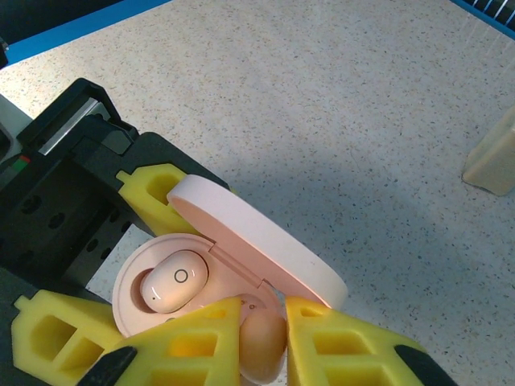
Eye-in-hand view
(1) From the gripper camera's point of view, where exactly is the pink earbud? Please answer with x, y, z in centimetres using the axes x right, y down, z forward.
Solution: (-2.4, 2.5, 9.6)
